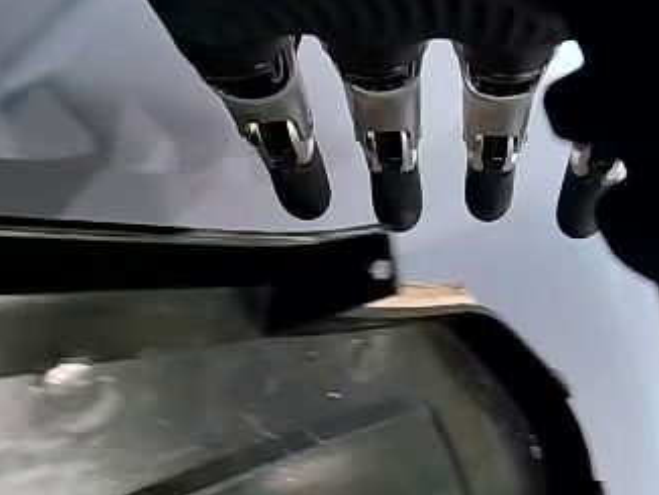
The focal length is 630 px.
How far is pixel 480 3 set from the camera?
71mm

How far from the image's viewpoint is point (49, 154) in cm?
18.8

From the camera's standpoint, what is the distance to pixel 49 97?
188mm

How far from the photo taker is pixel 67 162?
190mm

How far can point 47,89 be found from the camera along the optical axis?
0.19 metres

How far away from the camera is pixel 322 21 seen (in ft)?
0.28

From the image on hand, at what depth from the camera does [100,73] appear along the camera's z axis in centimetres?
19.4

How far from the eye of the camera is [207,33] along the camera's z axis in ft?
0.30
